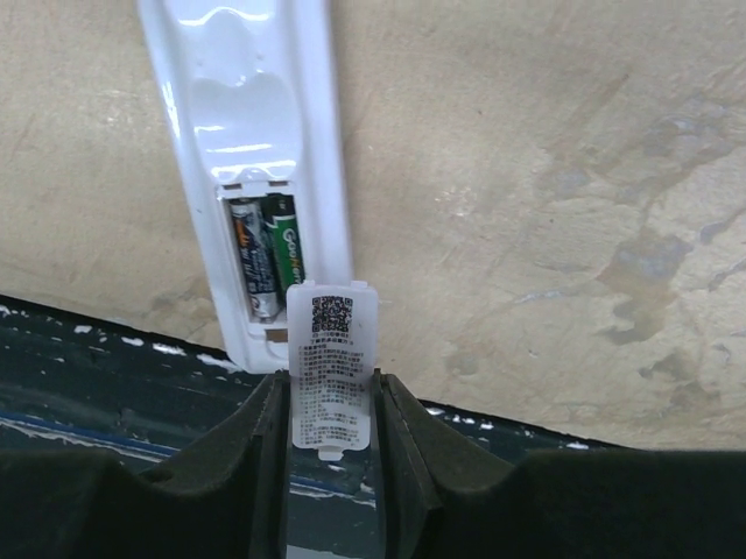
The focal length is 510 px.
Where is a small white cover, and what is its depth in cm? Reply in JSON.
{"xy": [332, 348], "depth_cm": 14.0}
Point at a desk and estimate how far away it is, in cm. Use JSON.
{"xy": [595, 140], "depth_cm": 15.4}
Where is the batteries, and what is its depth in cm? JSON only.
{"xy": [262, 256], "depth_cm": 16.1}
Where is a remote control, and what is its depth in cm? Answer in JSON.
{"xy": [244, 118], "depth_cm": 13.6}
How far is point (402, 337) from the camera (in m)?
0.199
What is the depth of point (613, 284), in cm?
18.1
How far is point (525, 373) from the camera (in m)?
0.205
